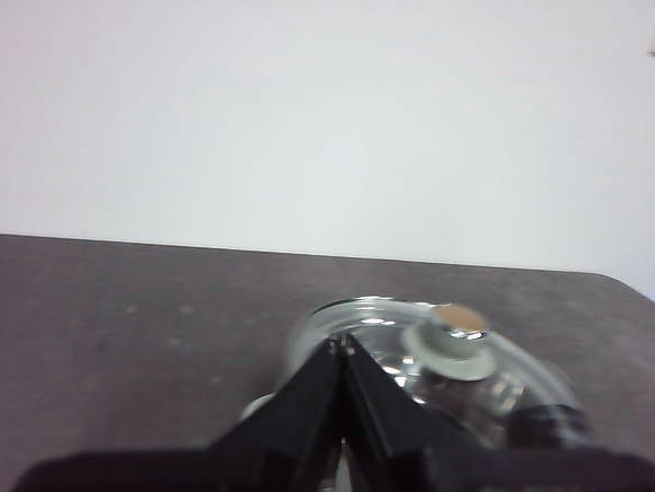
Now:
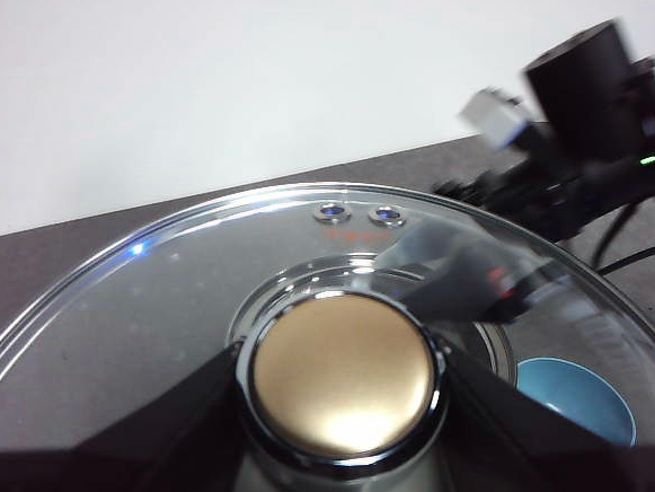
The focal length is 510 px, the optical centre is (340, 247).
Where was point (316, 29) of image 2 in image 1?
[410, 130]
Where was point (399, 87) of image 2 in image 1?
[473, 202]
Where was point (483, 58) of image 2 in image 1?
[556, 196]
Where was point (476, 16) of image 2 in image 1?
[557, 156]
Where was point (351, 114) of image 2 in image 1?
[422, 215]
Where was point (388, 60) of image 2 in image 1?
[468, 174]
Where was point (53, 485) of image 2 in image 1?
on the gripper
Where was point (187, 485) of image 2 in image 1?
on the gripper
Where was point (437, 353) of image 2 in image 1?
on the gripper
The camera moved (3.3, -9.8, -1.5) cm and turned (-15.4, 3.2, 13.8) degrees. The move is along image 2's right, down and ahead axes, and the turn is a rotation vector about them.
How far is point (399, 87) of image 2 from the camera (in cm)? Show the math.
Match in image 1: (473, 202)
Lens distortion: small
With the camera's turn undone = (473, 202) rotated by (15.4, -3.2, -13.8) degrees = (419, 30)
Parallax in y = 30 - 87 = -57 px
Pixels from centre = 30 - 247 = -217 px
Depth = (focal length * move down - pixels from centre * move ahead) / parallax = (510 * (-9.8) - (-217) * (-1.5)) / (-57) = (-4998 - 325.5) / (-57) = -5323.5 / (-57) = 93.4 cm
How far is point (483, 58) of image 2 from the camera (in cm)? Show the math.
Match in image 1: (556, 196)
Lens distortion: small
With the camera's turn undone = (556, 196) rotated by (15.4, -3.2, -13.8) degrees = (503, 3)
Parallax in y = 3 - 58 = -55 px
Pixels from centre = 3 - 247 = -244 px
Depth = (focal length * move down - pixels from centre * move ahead) / parallax = (510 * (-9.8) - (-244) * (-1.5)) / (-55) = (-4998 - 366) / (-55) = -5364 / (-55) = 97.5 cm
